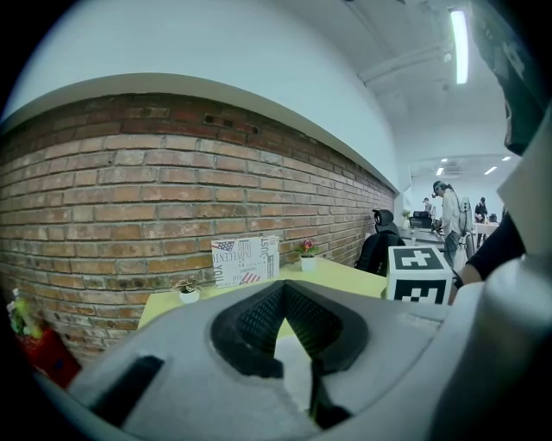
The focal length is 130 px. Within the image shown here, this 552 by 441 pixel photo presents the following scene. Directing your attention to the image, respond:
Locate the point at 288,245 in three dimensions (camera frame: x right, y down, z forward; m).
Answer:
(0.045, 0.127, 0.625)

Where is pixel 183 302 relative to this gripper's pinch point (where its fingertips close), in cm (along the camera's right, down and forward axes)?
(-29.8, 20.0, 19.0)

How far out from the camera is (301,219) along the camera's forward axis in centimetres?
66.5

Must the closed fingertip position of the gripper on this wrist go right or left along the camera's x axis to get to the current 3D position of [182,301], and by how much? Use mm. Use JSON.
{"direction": "left", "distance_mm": 303}

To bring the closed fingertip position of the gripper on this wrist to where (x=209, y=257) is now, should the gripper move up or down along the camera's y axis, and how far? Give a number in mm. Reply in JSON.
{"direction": "down", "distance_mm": 86}

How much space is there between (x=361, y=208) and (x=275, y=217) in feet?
3.190

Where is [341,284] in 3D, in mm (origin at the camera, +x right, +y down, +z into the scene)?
(231, 246, 430)

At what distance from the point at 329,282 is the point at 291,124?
702 mm

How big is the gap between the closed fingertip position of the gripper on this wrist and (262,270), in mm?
413

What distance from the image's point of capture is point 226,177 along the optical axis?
1.465ft

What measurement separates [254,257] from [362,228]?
44.98 inches

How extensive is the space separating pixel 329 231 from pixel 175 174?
0.849 m

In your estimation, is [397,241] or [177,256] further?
[397,241]

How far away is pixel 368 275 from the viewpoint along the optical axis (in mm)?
468

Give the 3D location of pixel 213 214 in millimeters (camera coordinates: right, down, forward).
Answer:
(-231, -15, 428)

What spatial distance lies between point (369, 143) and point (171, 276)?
1546mm

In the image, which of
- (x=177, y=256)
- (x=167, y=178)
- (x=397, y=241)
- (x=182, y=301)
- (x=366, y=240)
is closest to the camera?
(x=182, y=301)

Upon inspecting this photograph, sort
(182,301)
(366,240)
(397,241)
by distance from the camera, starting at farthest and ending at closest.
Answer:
(366,240) → (397,241) → (182,301)

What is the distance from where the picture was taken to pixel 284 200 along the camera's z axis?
1.963 ft

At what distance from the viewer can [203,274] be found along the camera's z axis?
1.342 ft

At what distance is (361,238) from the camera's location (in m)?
1.149

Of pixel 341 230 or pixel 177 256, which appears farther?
pixel 341 230

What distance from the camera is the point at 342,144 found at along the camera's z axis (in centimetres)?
66.0

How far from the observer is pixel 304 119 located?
0.477 m

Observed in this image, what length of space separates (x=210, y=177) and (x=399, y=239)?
41.26 inches

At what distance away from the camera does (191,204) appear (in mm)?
383

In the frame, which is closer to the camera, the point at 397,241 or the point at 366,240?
the point at 397,241
